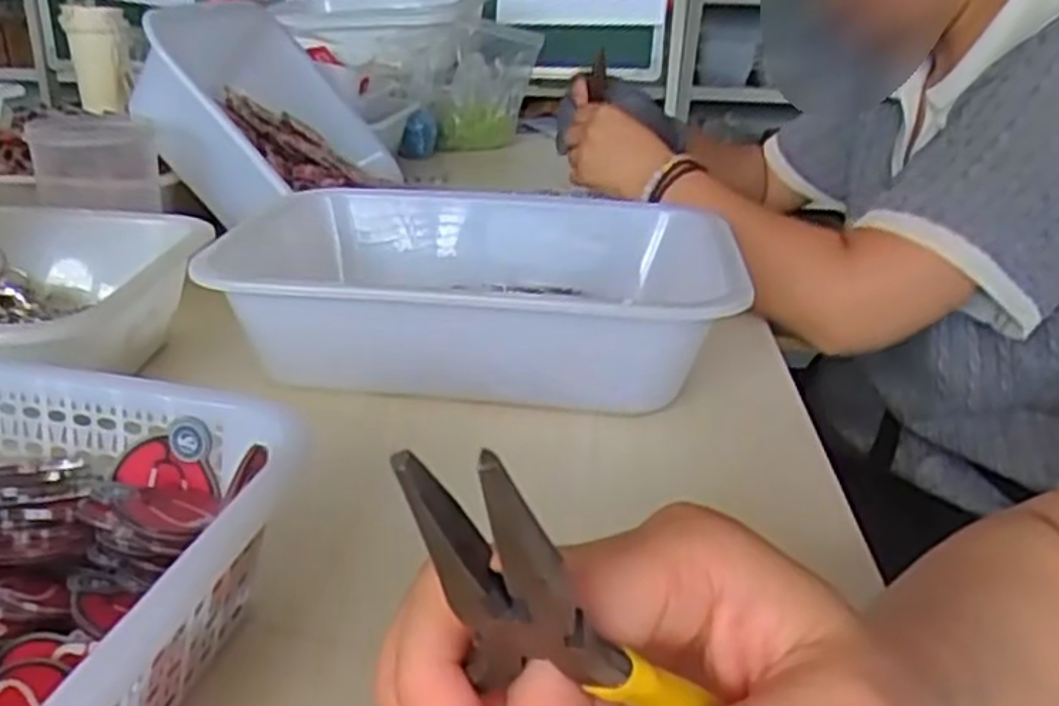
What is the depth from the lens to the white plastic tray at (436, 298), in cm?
61.9
